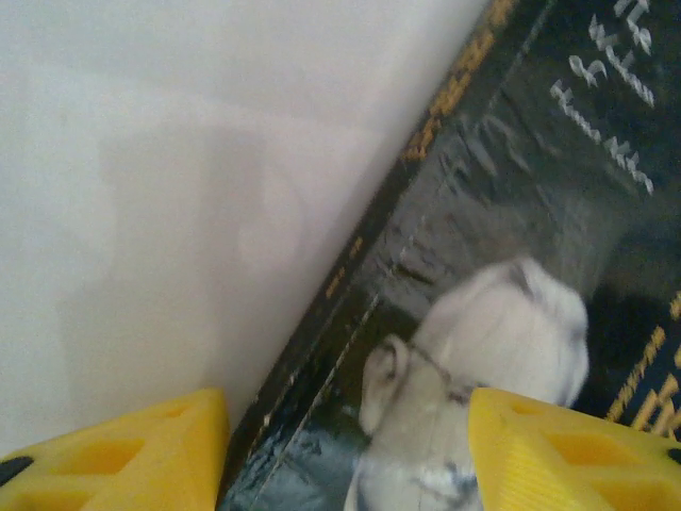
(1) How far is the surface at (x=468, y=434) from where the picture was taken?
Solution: 9.1 centimetres
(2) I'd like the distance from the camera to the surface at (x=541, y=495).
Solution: 6.2 centimetres
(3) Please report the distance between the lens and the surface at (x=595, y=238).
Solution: 10.4 centimetres
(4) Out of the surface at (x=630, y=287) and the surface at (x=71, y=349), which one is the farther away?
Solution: the surface at (x=630, y=287)
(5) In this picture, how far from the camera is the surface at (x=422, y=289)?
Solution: 9.1 centimetres
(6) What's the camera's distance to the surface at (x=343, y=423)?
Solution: 9.0 centimetres
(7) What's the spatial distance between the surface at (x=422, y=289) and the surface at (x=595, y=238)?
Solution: 4.9 centimetres
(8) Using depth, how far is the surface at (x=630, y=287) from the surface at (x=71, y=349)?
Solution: 13.4 centimetres
